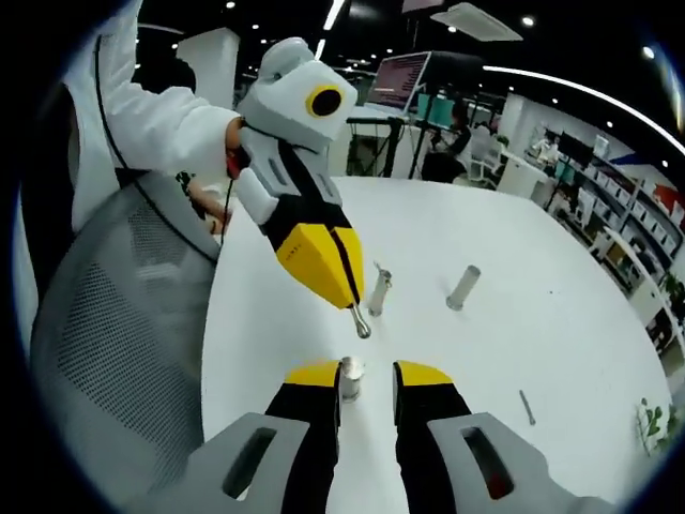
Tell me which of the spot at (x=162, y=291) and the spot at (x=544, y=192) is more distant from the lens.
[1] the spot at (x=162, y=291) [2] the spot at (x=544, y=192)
[2]
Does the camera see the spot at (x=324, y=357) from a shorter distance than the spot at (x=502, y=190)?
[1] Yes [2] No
[1]
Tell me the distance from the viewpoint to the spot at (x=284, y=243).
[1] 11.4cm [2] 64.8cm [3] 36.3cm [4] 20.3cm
[1]
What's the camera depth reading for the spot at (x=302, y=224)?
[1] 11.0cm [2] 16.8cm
[1]
